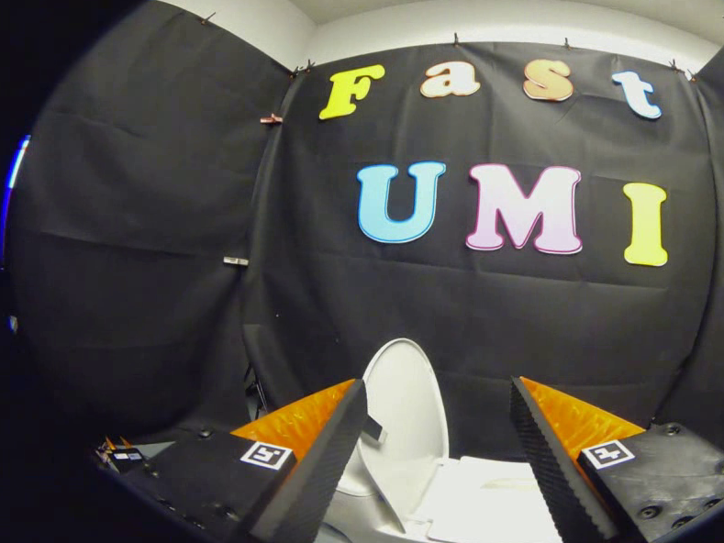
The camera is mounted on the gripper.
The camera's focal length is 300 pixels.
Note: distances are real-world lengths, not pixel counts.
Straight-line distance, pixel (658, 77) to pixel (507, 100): 78.8 cm.
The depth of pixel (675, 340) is 50.1 cm.
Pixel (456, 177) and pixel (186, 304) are 107.4 cm apart.
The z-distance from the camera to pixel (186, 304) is 98.7 cm.
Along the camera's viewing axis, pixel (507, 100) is 81.8 cm out.
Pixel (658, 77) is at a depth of 50.6 cm.
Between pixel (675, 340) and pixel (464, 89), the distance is 126.3 cm.
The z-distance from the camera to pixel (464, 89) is 89.6 cm.
